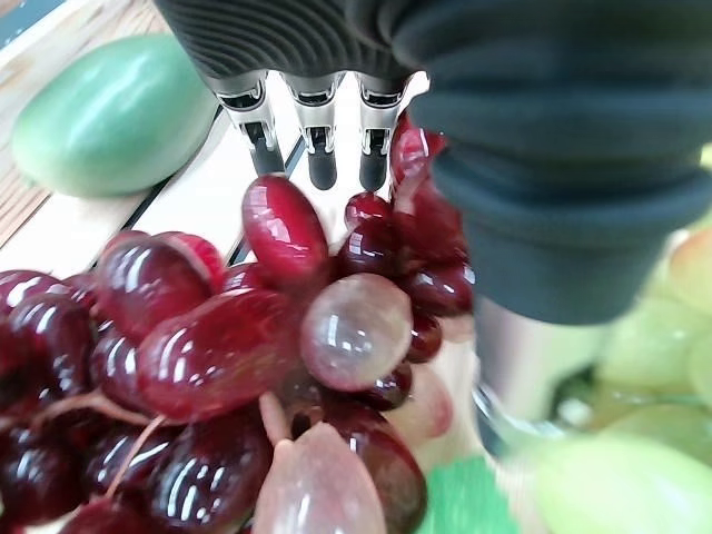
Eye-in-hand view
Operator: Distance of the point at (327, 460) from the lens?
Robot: 7.9 cm.
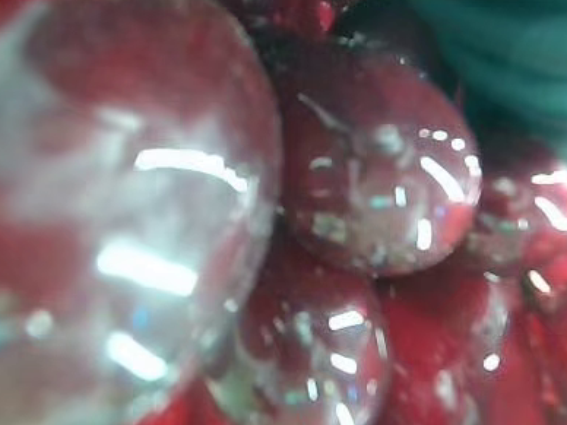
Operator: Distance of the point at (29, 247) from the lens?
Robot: 4.0 cm.
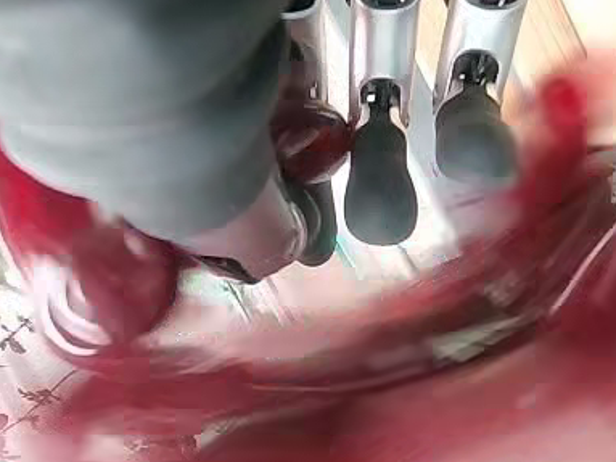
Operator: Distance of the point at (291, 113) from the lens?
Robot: 12.9 cm.
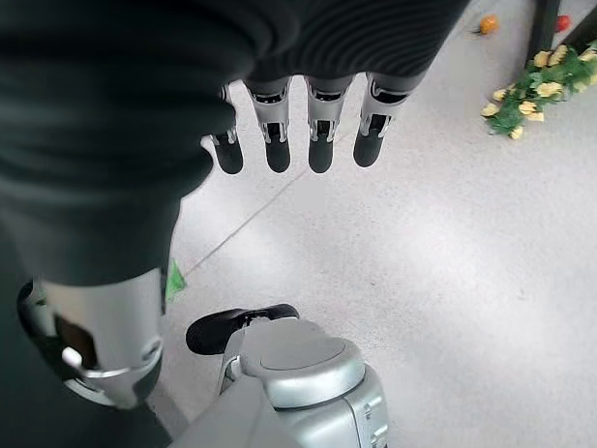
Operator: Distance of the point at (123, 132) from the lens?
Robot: 5.0 cm.
